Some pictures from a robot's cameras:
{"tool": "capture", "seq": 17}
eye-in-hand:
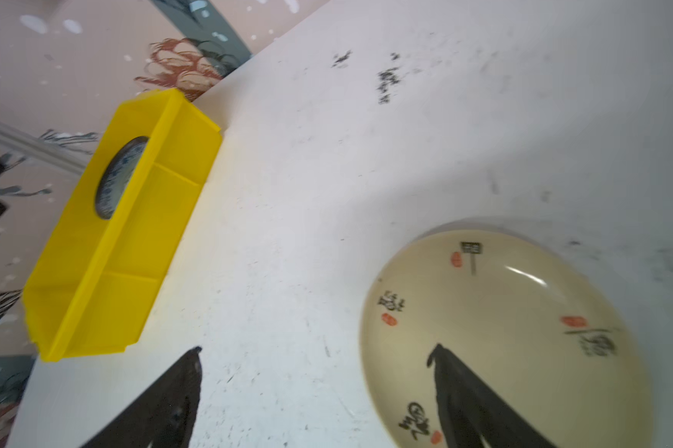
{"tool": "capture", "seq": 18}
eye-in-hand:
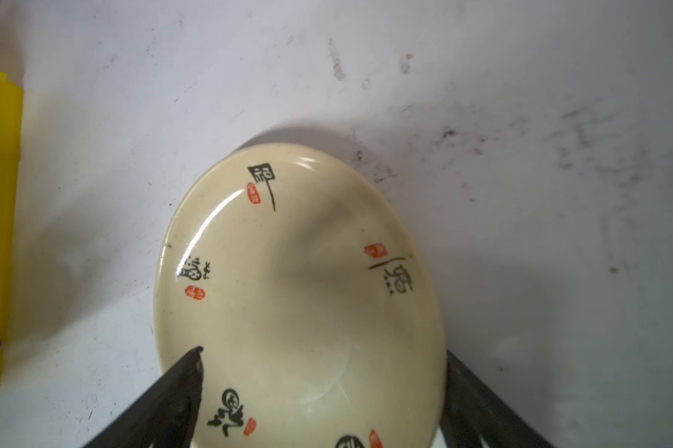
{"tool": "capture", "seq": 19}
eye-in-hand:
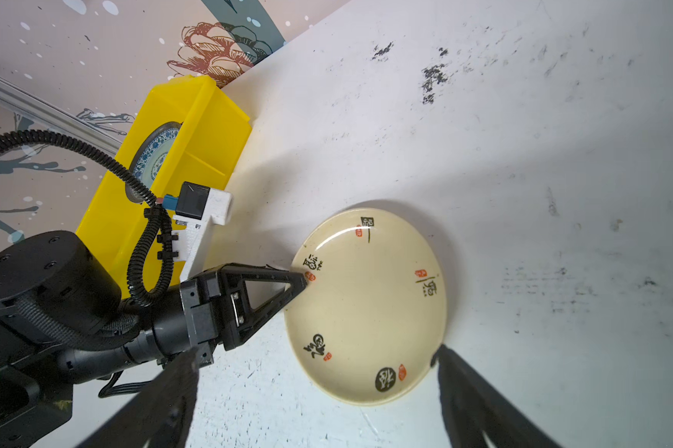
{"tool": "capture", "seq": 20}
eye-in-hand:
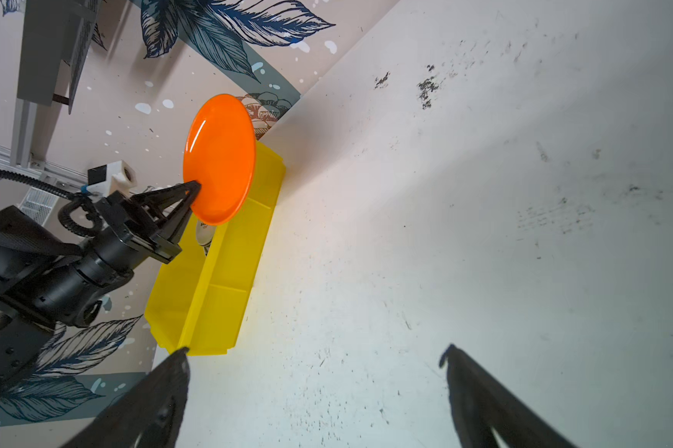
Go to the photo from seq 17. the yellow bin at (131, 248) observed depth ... 35.2 cm
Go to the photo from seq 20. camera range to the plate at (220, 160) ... 34.0 cm
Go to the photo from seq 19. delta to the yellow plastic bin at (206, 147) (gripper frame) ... left 16.7 cm, then up 0.2 cm, then forward 31.8 cm
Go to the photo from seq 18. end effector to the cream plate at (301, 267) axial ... 3.2 cm
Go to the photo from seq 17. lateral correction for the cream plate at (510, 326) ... right
